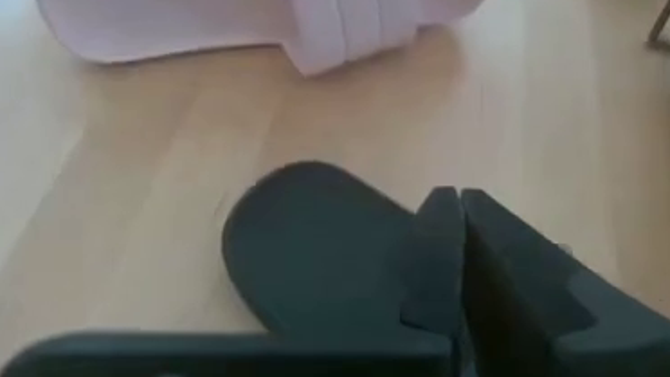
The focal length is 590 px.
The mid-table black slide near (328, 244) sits 25.4 cm from the camera.
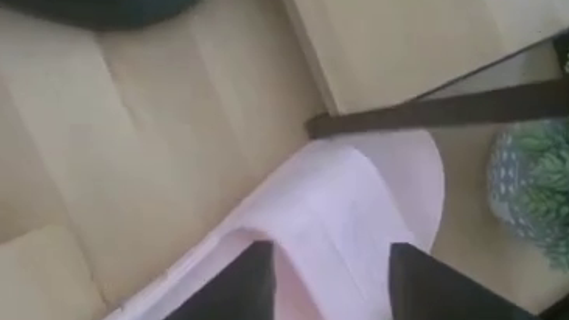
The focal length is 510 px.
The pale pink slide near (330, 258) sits 22.6 cm from the camera.
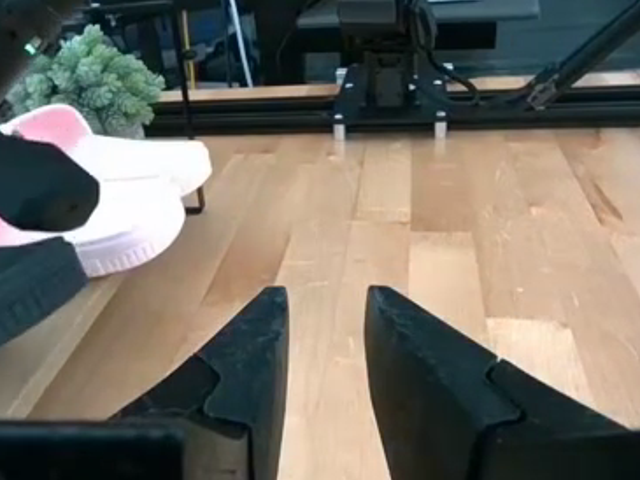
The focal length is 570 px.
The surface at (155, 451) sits 3.4 cm from the camera.
